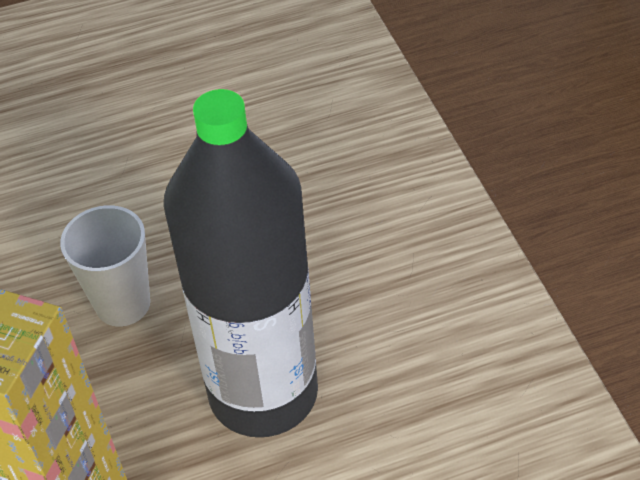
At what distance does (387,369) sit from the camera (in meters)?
0.90

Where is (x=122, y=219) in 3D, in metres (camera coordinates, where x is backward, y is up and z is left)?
(-0.907, 0.017, 0.159)

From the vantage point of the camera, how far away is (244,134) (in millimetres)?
661

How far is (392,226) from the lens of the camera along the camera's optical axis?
3.256 feet

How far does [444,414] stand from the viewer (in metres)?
0.87

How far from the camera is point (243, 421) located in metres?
0.85

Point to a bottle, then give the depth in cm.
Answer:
(244, 271), 70.3 cm

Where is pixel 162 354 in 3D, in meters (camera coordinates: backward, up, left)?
(-0.918, -0.093, 0.129)

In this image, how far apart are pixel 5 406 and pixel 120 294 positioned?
332 mm

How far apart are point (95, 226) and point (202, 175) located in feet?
0.88

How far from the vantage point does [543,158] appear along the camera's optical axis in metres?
2.11

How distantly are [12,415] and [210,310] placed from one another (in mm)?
195

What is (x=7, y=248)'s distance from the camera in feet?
3.27

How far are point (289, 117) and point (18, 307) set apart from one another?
0.53 meters

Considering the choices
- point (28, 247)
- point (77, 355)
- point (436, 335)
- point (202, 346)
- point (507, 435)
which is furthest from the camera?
point (28, 247)

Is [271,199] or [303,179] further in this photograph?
[303,179]

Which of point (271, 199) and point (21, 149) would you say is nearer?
point (271, 199)

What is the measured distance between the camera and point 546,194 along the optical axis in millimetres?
2057
